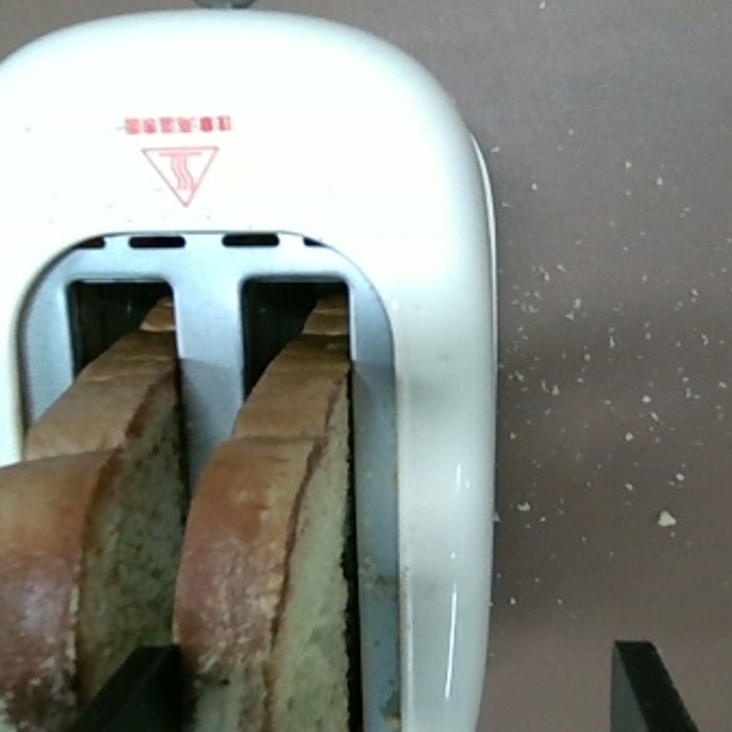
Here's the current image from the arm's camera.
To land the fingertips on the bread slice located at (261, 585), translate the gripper 2.2 centimetres to the left, 2.4 centimetres up and 1.9 centimetres back.
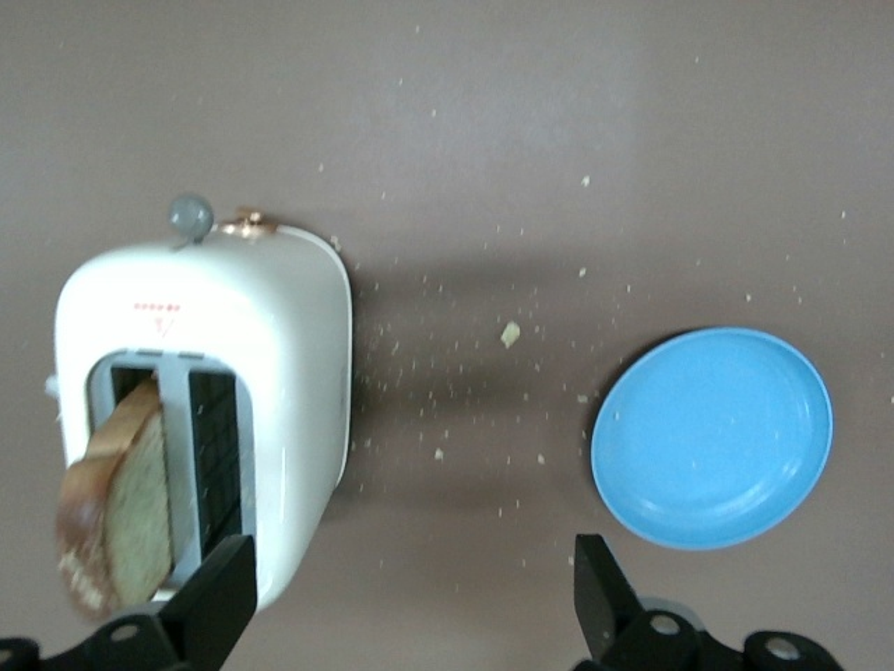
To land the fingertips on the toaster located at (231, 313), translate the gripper 10.2 centimetres to the left, 6.7 centimetres up and 11.4 centimetres forward.
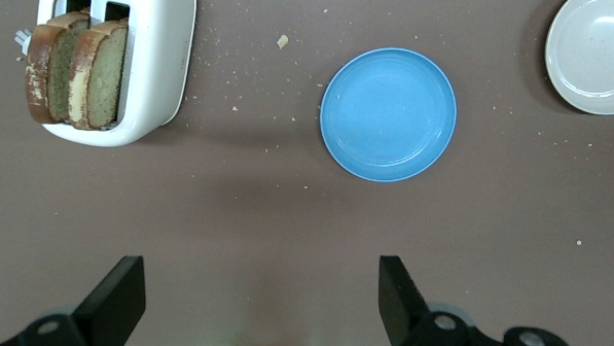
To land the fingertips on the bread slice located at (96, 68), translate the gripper 17.1 centimetres to the left, 8.6 centimetres up and 21.6 centimetres forward.
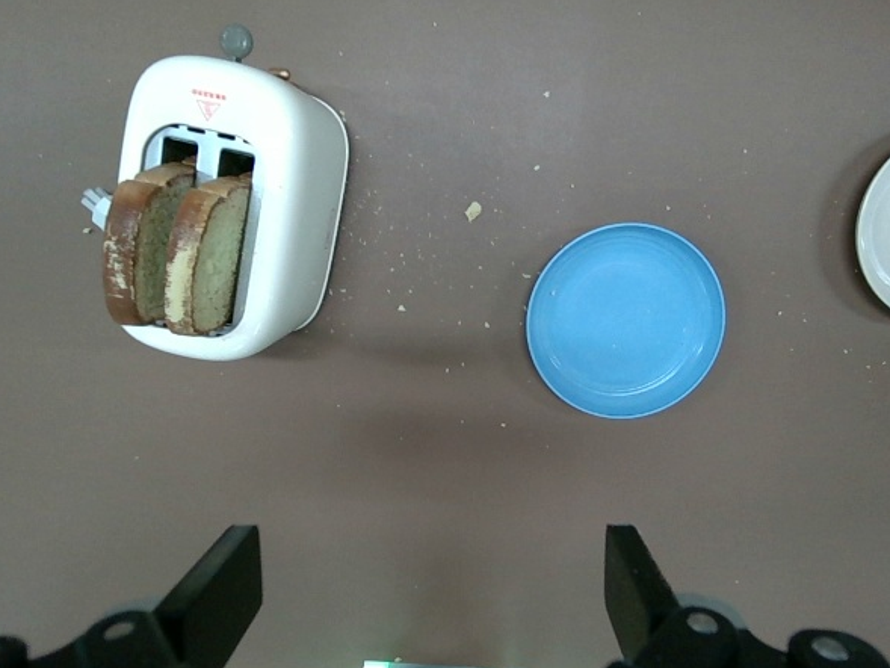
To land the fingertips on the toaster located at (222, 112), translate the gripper 16.6 centimetres to the left, 18.4 centimetres up and 26.3 centimetres forward.
